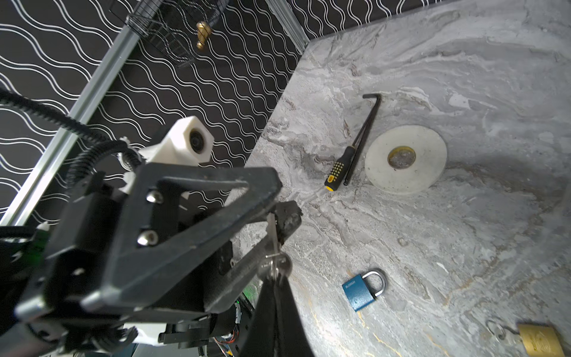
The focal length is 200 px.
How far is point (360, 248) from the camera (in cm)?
33.1
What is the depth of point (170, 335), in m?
0.312
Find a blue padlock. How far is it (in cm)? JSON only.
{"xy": [359, 296], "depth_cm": 29.3}
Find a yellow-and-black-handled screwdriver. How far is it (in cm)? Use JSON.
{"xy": [343, 165], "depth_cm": 38.6}
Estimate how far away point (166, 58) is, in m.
0.502
